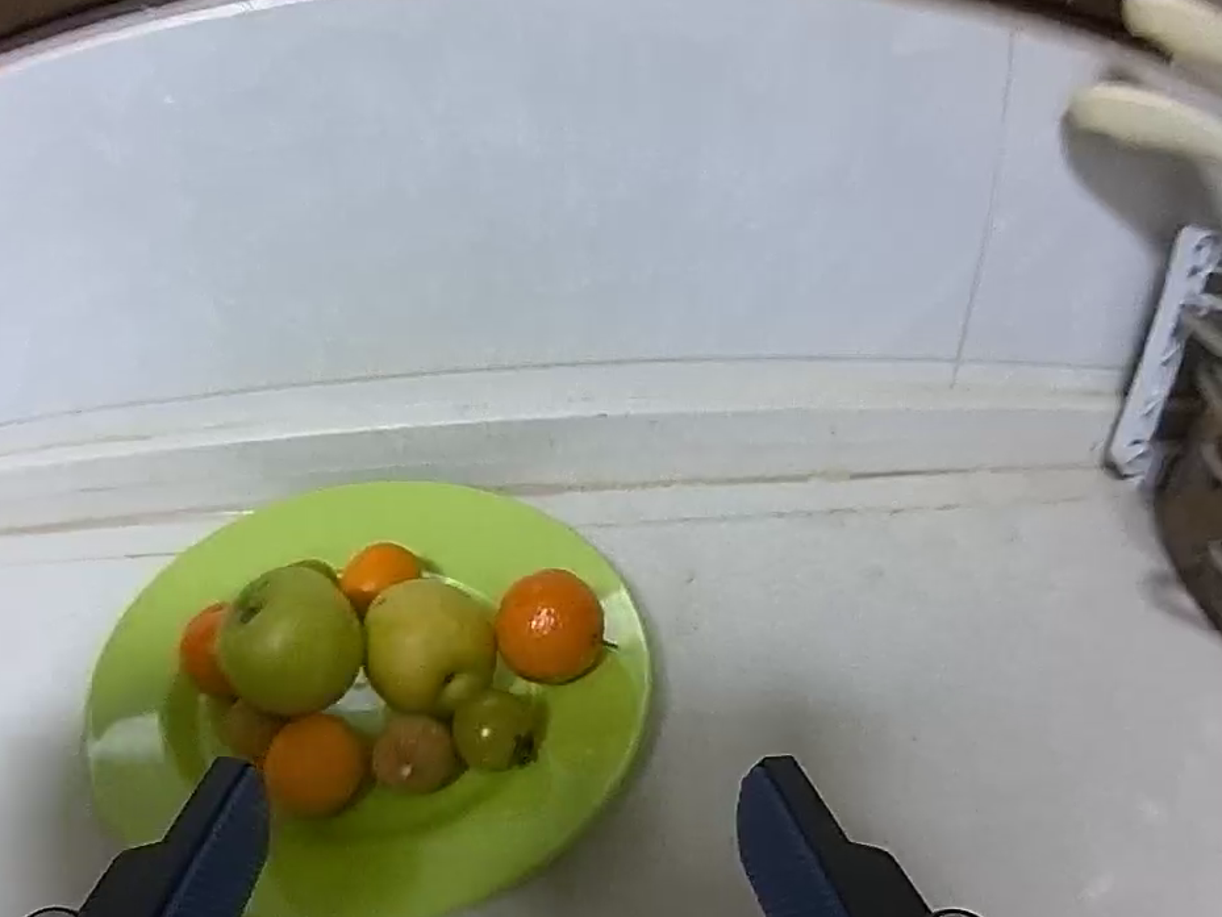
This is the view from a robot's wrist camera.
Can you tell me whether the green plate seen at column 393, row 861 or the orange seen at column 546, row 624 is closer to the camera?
The green plate
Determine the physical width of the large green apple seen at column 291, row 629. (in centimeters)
4.8 cm
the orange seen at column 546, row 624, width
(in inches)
1.5 in
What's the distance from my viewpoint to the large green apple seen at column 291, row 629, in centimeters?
25.9 cm
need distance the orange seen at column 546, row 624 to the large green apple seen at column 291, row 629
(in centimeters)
8.9 cm
